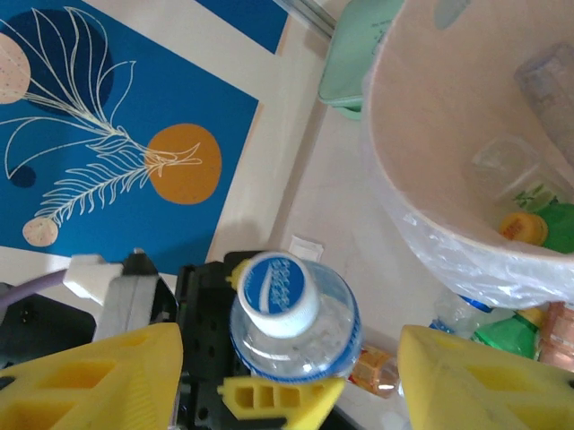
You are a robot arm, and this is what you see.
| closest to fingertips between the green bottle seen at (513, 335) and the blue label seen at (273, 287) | The blue label. |
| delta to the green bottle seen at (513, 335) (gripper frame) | 246 mm right, 217 mm down, 215 mm forward. |
